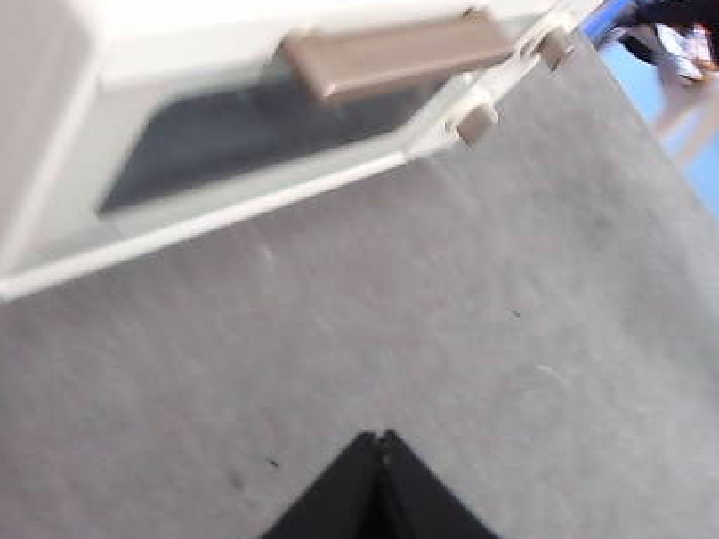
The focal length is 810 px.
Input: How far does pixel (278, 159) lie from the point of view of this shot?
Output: About 43.2 centimetres.
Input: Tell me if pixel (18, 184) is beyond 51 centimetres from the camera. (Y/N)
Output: N.
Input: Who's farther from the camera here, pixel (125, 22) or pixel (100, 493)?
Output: Pixel (100, 493).
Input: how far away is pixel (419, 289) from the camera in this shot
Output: About 56.3 centimetres.
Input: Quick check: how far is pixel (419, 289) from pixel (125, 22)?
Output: About 34.6 centimetres.
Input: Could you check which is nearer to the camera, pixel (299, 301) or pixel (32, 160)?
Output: Pixel (32, 160).
